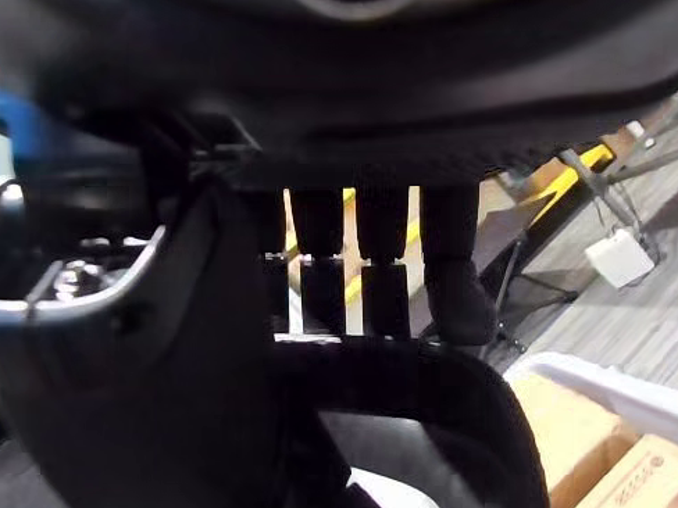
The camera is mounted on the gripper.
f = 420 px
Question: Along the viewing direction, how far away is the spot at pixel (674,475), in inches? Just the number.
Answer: 11

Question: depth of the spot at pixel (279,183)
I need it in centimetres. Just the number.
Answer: 9

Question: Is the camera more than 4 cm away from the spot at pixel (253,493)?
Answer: yes

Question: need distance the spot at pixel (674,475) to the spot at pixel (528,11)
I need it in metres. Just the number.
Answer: 0.36

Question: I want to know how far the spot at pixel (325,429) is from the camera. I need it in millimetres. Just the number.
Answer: 89

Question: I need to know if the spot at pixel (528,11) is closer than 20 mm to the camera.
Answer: no

